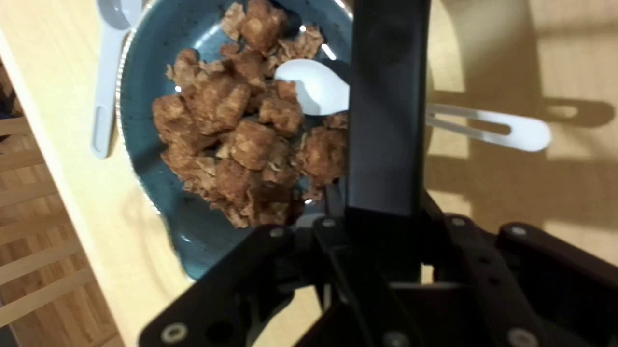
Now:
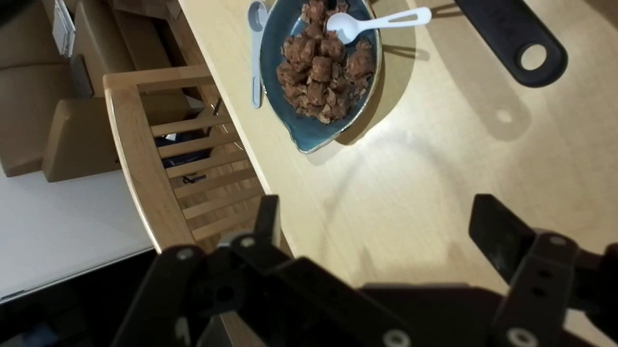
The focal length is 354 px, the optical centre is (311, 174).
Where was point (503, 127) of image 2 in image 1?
hidden
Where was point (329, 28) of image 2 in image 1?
[281, 74]
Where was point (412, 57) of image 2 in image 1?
hidden
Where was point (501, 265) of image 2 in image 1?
on the gripper
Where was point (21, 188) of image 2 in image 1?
out of view
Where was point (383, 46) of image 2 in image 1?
hidden
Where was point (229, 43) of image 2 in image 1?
[47, 20]
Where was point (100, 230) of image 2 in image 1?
out of view
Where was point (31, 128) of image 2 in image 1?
out of view
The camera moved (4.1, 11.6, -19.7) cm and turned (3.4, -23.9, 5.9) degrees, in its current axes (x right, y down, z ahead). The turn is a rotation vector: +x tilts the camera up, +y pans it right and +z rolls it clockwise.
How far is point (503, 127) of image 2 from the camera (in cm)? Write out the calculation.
In image 1: hidden, so can't triangulate
Depth ≈ 32.9 cm
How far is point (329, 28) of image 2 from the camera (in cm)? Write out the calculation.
In image 1: (281, 74)
Lens distortion: small
Without the rotation = (281, 74) rotated by (-3.4, 23.9, -5.9) degrees = (423, 88)
Disparity in x = 423 − 329 = 94 px
Pixels from centre = 423 − 311 = 112 px
Depth = (focal length × move right − pixels from centre × move ahead) ÷ disparity = (354 × 4.1 − 112 × (-19.7)) ÷ 94 = (1451.4 − (-2206.4)) ÷ 94 = 3657.8 ÷ 94 = 38.9 cm
